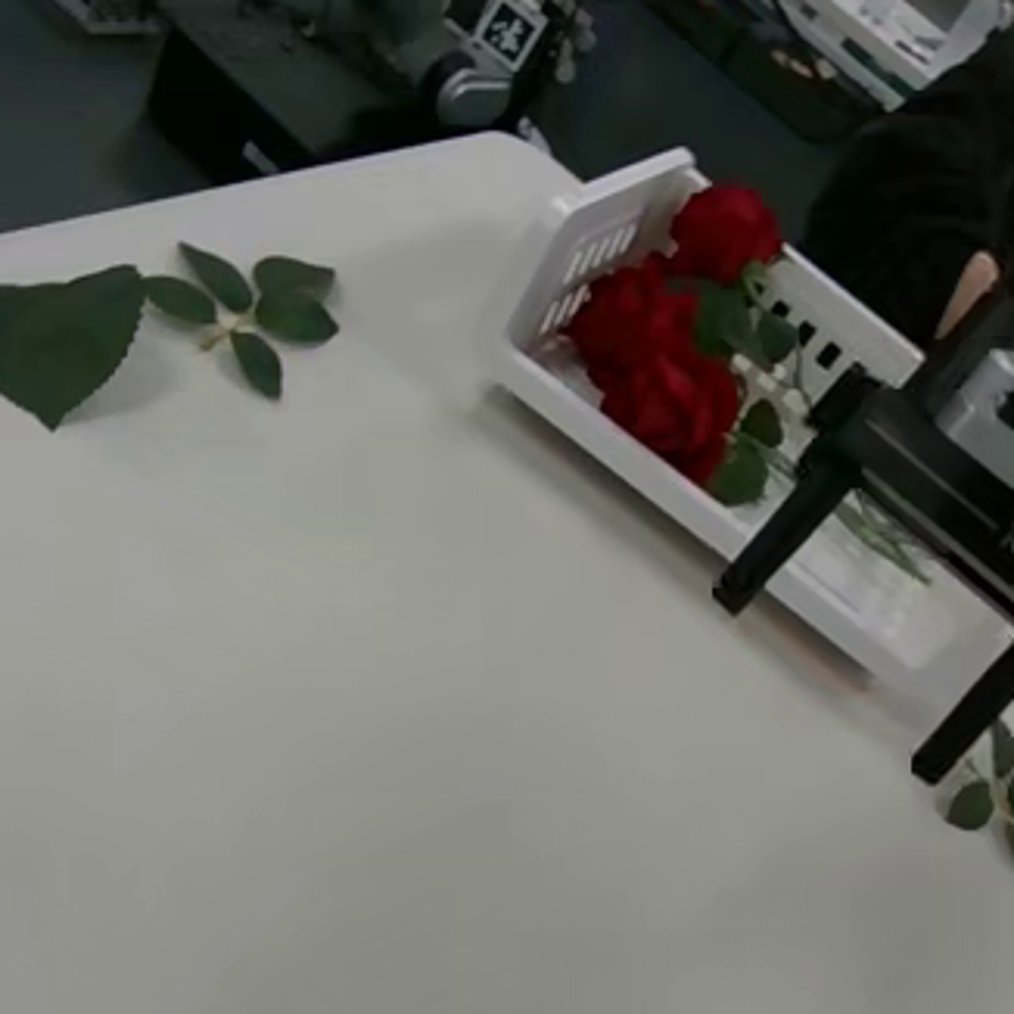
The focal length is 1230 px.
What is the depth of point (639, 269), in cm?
82.9
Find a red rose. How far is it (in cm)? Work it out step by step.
Position in the image: (723, 234)
Endpoints: (674, 264), (767, 207)
Size in pixels = sqrt((767 - 674)^2 + (264 - 207)^2) = 109 px
Actual size ≈ 7.5 cm
Depth = focal length * actual size / size in pixels = 1230 * 7.5 / 109 = 84.6 cm
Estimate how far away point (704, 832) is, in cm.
60.8
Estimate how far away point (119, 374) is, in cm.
59.2
